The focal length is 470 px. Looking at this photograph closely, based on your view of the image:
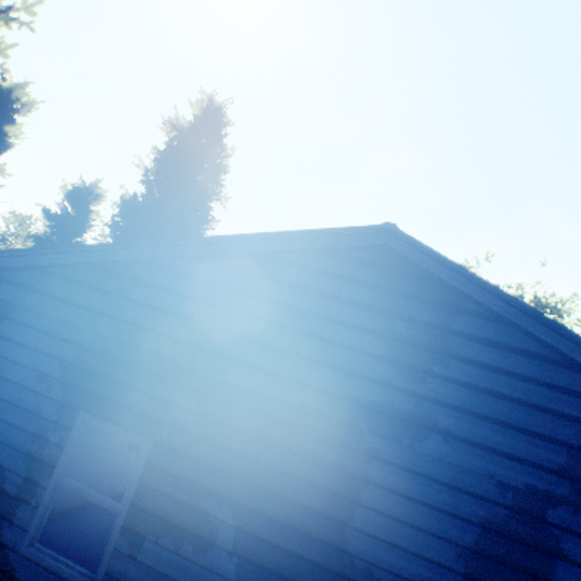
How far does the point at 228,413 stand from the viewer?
5.81 m

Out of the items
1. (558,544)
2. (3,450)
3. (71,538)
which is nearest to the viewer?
(558,544)

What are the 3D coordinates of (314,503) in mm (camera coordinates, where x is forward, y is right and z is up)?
(5520, 208, -2243)

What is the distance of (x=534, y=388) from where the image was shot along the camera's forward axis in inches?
224

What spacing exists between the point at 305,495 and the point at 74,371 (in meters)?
3.20

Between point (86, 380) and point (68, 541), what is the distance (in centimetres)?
466

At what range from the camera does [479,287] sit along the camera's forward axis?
546 centimetres

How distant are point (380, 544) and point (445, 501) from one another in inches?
31.5

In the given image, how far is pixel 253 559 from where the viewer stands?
5.41m

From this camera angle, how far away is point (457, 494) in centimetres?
547

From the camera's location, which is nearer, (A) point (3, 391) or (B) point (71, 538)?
(A) point (3, 391)

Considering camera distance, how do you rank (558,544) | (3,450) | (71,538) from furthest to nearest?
(71,538) > (3,450) > (558,544)

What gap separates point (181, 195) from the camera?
34140 mm

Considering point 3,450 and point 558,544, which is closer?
point 558,544

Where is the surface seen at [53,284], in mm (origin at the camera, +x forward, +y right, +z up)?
(6397, -3366, 88)

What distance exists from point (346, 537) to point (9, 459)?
4.09m

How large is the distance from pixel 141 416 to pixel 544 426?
14.7ft

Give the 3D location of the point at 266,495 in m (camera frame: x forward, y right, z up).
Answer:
(5.56, -0.30, -2.22)

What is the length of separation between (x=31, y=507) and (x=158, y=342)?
94.0 inches

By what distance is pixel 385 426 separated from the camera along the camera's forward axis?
18.6ft

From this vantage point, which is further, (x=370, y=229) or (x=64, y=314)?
(x=64, y=314)

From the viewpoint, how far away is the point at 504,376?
18.8ft

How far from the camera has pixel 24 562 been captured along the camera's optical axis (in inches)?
217
